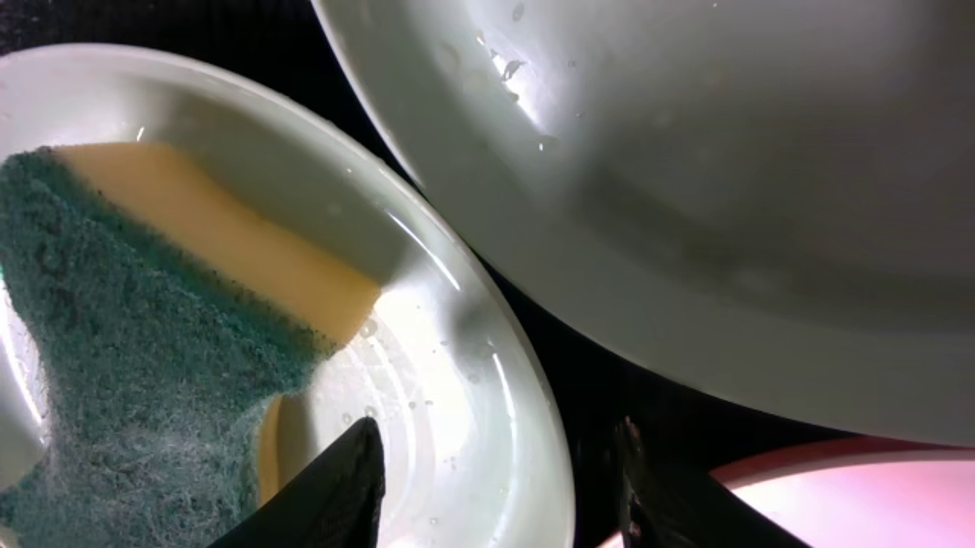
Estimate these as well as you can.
### Distance between end-effector fingertips and the white plate @ 434,372? No need to be exact.
24 millimeters

